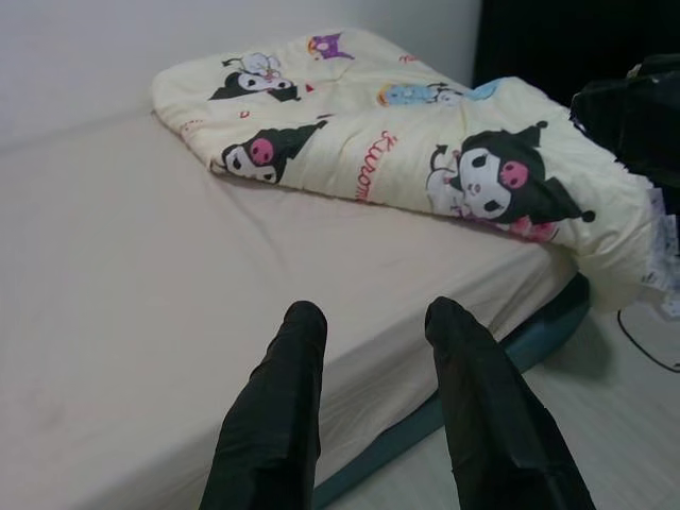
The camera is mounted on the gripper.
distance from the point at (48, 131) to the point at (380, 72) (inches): 29.7
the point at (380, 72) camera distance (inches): 39.6
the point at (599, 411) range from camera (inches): 35.0
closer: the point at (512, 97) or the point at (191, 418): point at (191, 418)
